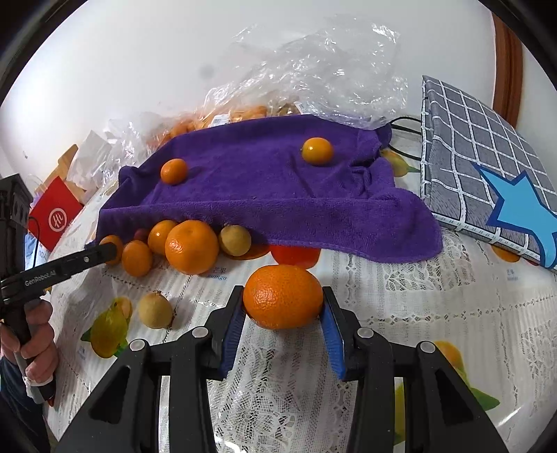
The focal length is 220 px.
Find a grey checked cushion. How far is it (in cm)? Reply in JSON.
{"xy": [463, 191], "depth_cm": 14.4}
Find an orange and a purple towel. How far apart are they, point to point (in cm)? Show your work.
Orange: pixel (283, 296), depth ≈ 9.6 cm
Purple towel: pixel (250, 176), depth ≈ 23.7 cm
Difference in the image plane ≈ 10.2 cm
Depth difference = 23.7 - 9.6 = 14.1 cm
Straight-line distance = √(difference in the image plane² + depth difference²) = √(10.2² + 14.1²) = 17.4 cm
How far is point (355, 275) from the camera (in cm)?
13.9
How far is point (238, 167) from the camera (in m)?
0.257
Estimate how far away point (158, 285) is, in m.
0.160
